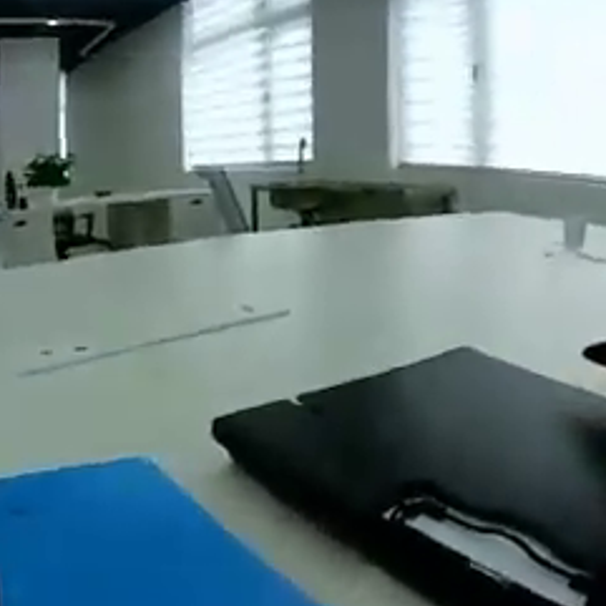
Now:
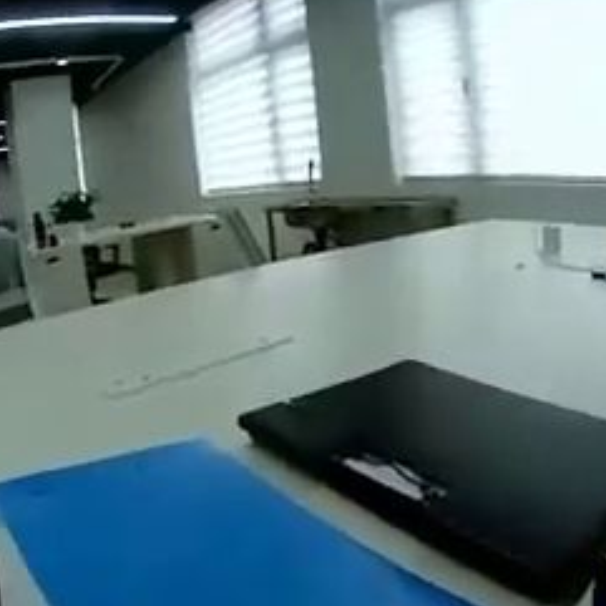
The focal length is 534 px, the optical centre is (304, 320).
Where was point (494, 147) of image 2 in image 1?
[500, 139]
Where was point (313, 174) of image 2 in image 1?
[303, 154]
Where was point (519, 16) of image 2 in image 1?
[540, 5]
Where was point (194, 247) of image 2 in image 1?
[172, 221]
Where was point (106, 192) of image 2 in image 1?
[85, 159]
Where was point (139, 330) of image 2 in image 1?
[97, 292]
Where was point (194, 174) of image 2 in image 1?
[178, 148]
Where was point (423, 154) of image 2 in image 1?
[423, 141]
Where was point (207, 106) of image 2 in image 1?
[198, 79]
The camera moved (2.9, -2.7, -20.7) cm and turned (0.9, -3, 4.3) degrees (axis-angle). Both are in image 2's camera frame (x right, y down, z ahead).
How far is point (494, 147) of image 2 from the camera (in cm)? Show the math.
Same point in image 1: (500, 139)
Lens distortion: too large to triangulate
Estimated depth ≈ 260.1 cm
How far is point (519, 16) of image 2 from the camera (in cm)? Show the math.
Same point in image 1: (540, 5)
Lens distortion: too large to triangulate
Estimated depth ≈ 221.9 cm
